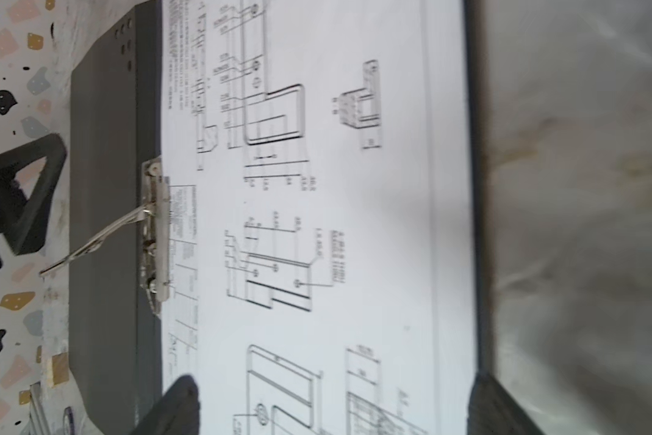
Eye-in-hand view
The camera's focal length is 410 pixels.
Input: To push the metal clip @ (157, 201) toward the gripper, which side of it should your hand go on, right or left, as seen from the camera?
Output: left
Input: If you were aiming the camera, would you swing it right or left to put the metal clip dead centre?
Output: left
